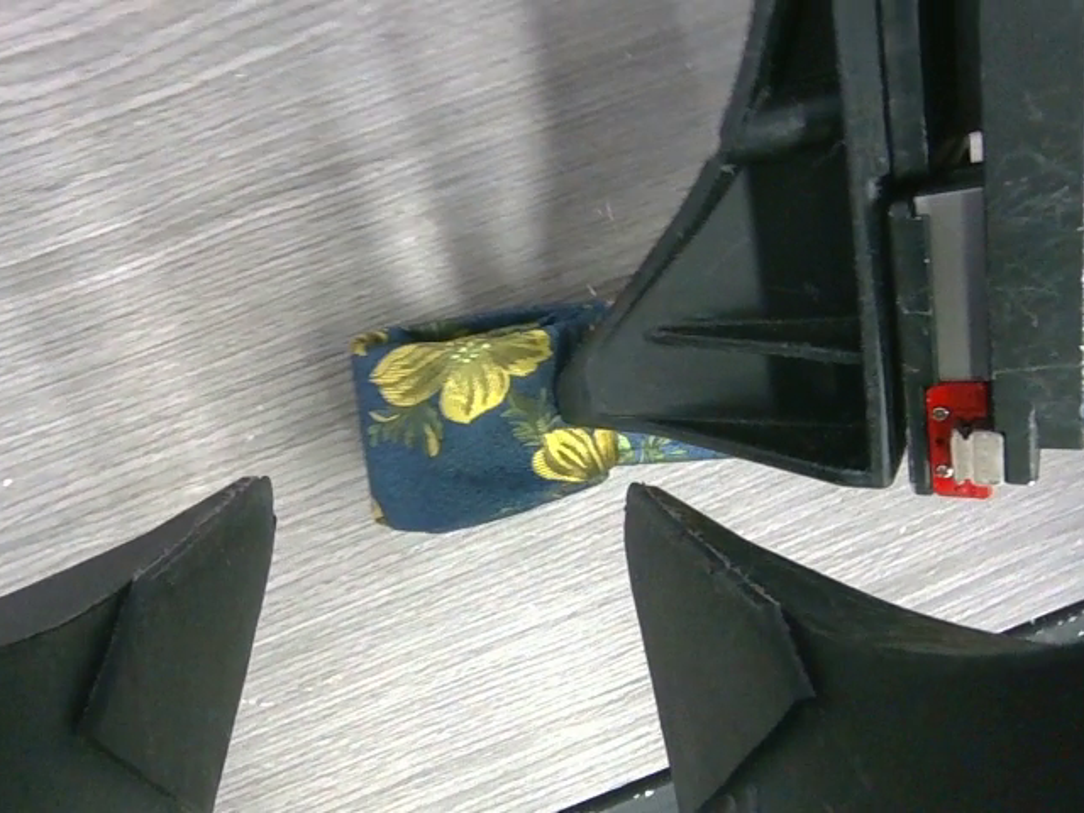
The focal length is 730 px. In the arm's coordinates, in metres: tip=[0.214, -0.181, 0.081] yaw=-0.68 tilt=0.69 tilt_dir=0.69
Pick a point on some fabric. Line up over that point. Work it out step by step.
Fabric: at (476, 456)
Where the gripper would land: (430, 464)
Error right in the image: about 0.011 m
Error up in the image: about 0.001 m
Image right, in the arm's axes = (cos(yaw), sin(yaw)) = (cos(-0.68), sin(-0.68)) = (0.778, -0.629)
Image up, in the arm's axes = (-sin(yaw), cos(yaw)) = (0.629, 0.778)
Move = error right * image right + error up * image up = 0.011 * (0.778, -0.629) + 0.001 * (0.629, 0.778) = (0.009, -0.006) m
Target = tip + move = (0.214, -0.181) + (0.009, -0.006) = (0.223, -0.187) m
Length of the move = sqrt(0.009^2 + (-0.006)^2) = 0.011 m
Lined up before moving (within 0.02 m)? 0.011 < 0.02, so yes
